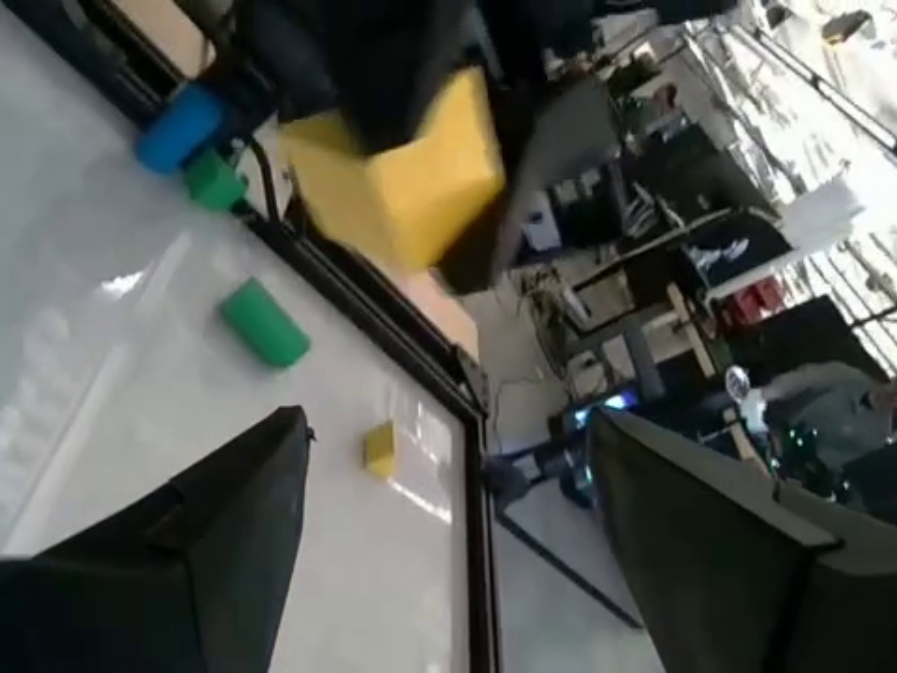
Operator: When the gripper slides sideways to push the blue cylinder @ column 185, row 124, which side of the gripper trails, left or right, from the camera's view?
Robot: right
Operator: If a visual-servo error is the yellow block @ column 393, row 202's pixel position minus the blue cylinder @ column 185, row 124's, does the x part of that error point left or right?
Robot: right
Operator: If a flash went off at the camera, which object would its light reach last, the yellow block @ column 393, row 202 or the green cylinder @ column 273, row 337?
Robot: the green cylinder
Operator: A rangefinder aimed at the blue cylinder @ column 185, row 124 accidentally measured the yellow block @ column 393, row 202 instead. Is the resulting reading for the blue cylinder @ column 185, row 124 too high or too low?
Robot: too low
